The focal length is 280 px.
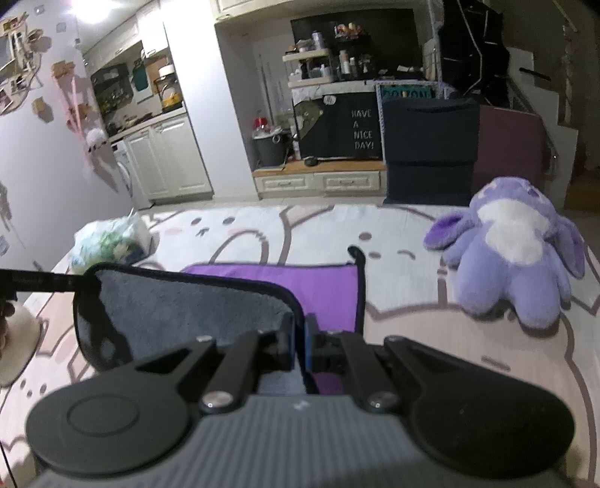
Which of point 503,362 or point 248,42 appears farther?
point 248,42

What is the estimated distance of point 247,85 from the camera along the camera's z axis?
1932 millimetres

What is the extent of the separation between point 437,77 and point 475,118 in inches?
33.68

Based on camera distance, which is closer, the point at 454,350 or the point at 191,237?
the point at 454,350

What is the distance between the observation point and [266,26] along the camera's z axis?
5.624ft

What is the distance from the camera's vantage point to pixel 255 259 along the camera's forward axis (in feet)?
1.363

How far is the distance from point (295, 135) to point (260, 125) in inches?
11.71

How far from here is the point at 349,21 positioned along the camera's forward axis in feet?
5.053

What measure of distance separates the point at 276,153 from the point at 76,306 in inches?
80.95

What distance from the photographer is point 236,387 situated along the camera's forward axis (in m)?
0.062

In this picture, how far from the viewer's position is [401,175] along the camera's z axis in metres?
1.016

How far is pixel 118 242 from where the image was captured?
1.442ft

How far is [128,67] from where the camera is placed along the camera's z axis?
214.8 cm

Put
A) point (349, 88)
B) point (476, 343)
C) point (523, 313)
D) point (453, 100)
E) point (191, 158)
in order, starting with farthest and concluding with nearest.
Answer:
point (191, 158)
point (349, 88)
point (453, 100)
point (476, 343)
point (523, 313)

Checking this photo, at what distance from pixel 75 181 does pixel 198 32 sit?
1461mm

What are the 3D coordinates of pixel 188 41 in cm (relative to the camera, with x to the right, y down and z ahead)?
(-84.3, -159.0, 150.7)

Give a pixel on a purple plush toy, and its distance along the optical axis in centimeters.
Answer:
(518, 255), 23.2 centimeters

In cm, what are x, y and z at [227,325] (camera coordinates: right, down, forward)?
(-4.8, 4.6, 17.4)
